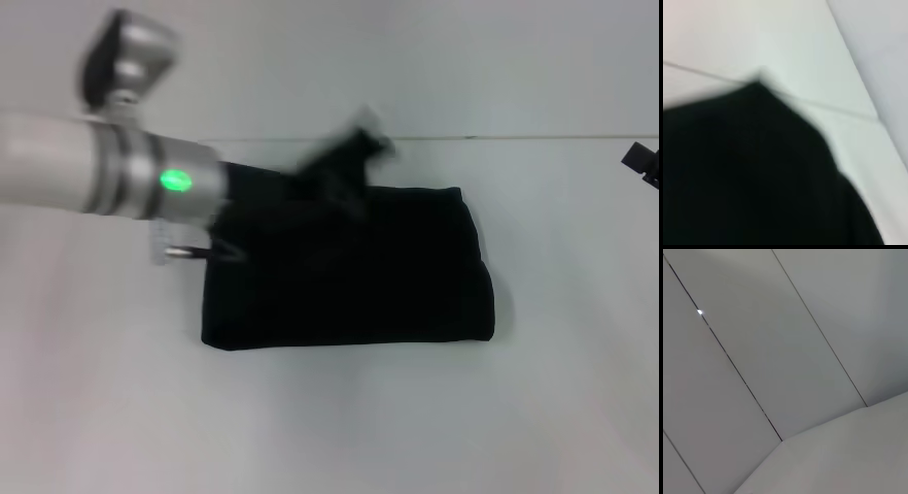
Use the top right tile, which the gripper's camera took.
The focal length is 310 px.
[request] At what distance from the camera does the surface at (744, 62) appear in metres?
[reply] 0.461m
[request] Tell me how far into the scene the shirt at (741, 173) sits, measured from the camera. (Unit: metres)
[reply] 0.340m
[request] Find the real distance, not the image one, between the surface at (690, 113) and the shirt at (741, 173). (Unit: metres)
[reply] 0.084m
[request] I'm trying to tell which is farther from the camera, the surface at (867, 145) or the surface at (690, 113).
[reply] the surface at (867, 145)
